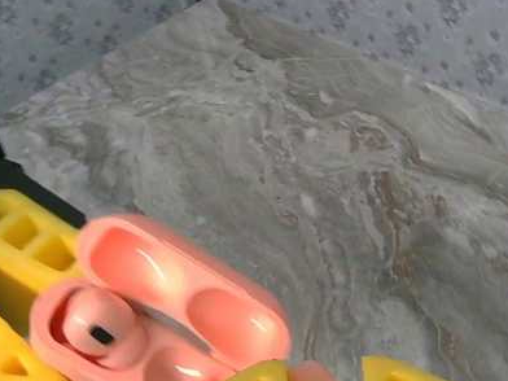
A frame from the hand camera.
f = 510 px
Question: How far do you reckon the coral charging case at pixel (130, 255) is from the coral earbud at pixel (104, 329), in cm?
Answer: The real-world distance between the coral charging case at pixel (130, 255) and the coral earbud at pixel (104, 329) is approximately 1.8 cm.

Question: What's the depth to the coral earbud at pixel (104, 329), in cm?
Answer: Looking through the camera, the coral earbud at pixel (104, 329) is about 11.0 cm away.

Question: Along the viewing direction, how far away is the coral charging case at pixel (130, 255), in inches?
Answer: Measured from the camera, the coral charging case at pixel (130, 255) is 4.8 in away.

